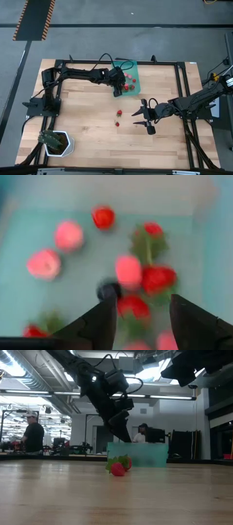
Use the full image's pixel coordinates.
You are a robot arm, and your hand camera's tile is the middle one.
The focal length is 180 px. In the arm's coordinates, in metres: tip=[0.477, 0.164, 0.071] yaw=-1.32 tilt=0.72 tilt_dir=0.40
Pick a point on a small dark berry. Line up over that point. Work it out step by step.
Small dark berry: pixel (108, 290)
Spot straight below the gripper: (147, 313)
Offset right in the image: about -0.034 m
Offset up in the image: about 0.021 m
Image right, in the arm's axes = (cos(yaw), sin(yaw)) = (cos(-1.32), sin(-1.32)) = (0.248, -0.969)
Image up, in the arm's axes = (-sin(yaw), cos(yaw)) = (0.969, 0.248)
Move = offset right * image right + offset up * image up = -0.034 * (0.248, -0.969) + 0.021 * (0.969, 0.248) = (0.012, 0.038) m
New position = tip + move = (0.477, 0.164) + (0.012, 0.038) = (0.489, 0.202) m
Length of the move = sqrt(0.012^2 + 0.038^2) = 0.040 m
Lined up before moving (within 0.02 m)? 0.040 >= 0.02, so no
